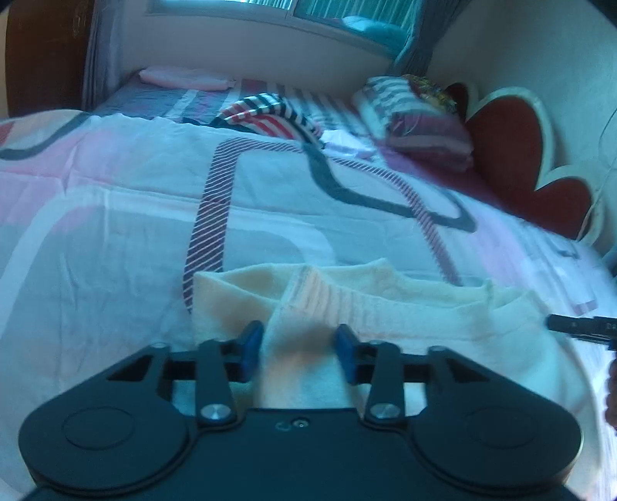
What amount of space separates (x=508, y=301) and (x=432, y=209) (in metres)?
0.157

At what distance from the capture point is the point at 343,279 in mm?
210

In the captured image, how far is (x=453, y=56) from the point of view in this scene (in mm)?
1384

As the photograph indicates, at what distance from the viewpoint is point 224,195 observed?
0.245m

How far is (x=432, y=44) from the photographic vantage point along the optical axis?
4.325 feet

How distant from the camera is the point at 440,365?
8.2 cm

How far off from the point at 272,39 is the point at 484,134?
1355 millimetres

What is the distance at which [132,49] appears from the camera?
1139 mm

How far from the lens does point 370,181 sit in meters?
0.341

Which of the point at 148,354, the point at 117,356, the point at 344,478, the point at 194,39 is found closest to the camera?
the point at 344,478

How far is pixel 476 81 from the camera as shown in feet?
4.379

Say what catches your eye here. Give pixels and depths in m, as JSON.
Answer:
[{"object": "striped pillow", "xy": [417, 123], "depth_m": 1.154}, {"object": "cream knitted garment", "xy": [386, 308], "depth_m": 0.186}, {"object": "patterned bedspread", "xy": [116, 216], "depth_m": 0.189}, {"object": "pink cloth", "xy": [185, 77], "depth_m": 1.176}, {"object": "red headboard", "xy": [521, 162], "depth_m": 1.073}]

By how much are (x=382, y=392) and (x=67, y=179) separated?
0.291 m

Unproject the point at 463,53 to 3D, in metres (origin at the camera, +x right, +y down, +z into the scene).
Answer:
(1.112, -1.434, 1.347)

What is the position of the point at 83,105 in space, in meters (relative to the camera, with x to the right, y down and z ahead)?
(-1.339, -0.958, 1.170)

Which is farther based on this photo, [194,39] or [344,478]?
[194,39]

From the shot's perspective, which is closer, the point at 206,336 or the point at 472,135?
the point at 206,336

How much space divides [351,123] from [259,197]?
1.271 metres
